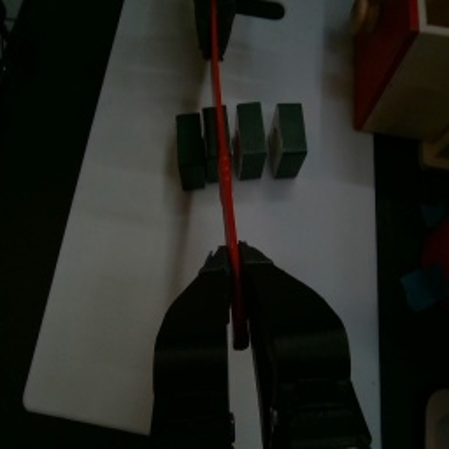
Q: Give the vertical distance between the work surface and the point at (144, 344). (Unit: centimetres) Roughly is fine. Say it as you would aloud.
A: Zero centimetres
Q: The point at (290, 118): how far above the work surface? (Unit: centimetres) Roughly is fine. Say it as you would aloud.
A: Four centimetres
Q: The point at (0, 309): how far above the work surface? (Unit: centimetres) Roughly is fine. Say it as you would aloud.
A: Zero centimetres
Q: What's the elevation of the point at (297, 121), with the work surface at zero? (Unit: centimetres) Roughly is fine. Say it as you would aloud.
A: Four centimetres
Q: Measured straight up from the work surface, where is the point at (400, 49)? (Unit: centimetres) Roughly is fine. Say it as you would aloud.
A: Eight centimetres
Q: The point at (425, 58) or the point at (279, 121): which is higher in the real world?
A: The point at (425, 58)
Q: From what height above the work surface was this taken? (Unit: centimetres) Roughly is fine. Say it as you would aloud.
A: Twenty-three centimetres
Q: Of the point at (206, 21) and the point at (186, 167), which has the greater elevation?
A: The point at (206, 21)
